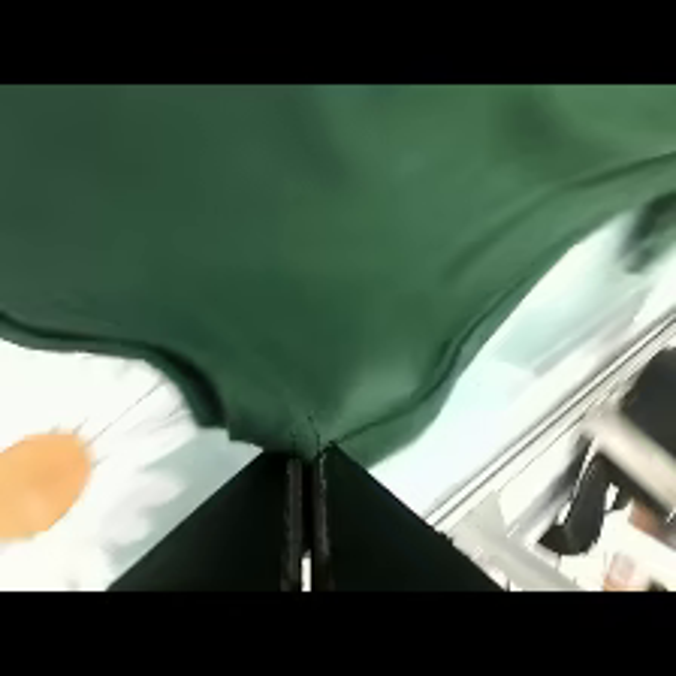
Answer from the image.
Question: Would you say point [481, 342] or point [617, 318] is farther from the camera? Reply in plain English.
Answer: That would be point [617, 318].

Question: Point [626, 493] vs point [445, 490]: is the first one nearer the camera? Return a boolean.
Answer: False

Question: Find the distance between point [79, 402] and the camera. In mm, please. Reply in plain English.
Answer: It's 210 mm away.

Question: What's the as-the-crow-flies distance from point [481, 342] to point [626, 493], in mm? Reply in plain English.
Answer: Looks like 343 mm.

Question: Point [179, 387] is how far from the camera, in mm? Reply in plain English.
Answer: Approximately 238 mm.

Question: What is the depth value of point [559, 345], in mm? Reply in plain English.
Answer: The depth is 482 mm.

